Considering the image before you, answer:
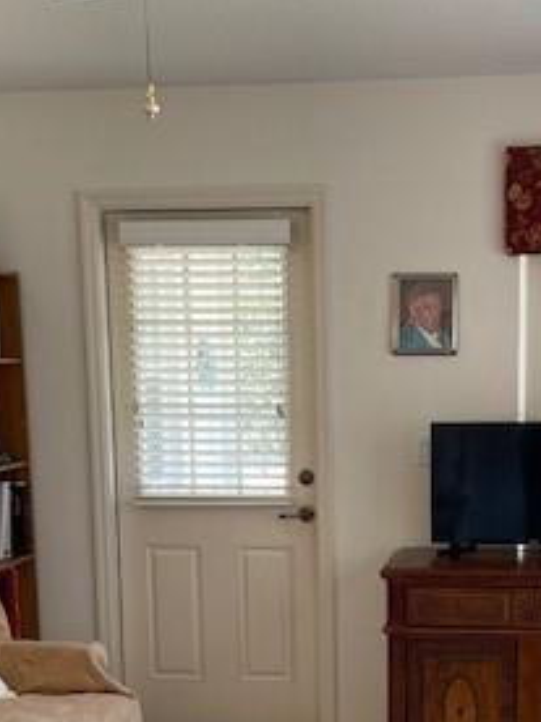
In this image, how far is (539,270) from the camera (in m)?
4.14

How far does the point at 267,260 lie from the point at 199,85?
0.66 metres

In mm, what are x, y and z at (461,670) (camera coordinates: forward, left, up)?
(3665, -636, -1034)

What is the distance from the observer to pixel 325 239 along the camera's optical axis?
431cm

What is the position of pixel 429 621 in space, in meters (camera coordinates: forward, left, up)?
(3.68, -0.53, -0.86)

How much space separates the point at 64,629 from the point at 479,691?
70.0 inches

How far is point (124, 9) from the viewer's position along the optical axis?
3487 millimetres

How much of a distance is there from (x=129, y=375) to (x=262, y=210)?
0.82 m

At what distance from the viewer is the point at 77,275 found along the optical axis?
14.9ft

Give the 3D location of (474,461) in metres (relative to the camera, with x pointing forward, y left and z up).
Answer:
(3.96, -0.72, -0.35)

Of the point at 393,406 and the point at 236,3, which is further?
the point at 393,406

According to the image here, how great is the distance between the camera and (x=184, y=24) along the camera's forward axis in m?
3.61

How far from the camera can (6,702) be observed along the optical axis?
3440 mm

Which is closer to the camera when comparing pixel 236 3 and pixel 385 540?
pixel 236 3

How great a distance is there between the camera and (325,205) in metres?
4.32

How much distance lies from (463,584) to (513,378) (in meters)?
0.87

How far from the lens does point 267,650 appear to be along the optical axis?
4410 millimetres

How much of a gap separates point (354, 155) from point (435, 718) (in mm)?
2058

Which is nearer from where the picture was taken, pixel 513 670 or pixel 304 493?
pixel 513 670

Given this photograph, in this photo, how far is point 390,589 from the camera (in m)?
3.72

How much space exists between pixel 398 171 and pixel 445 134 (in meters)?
0.21
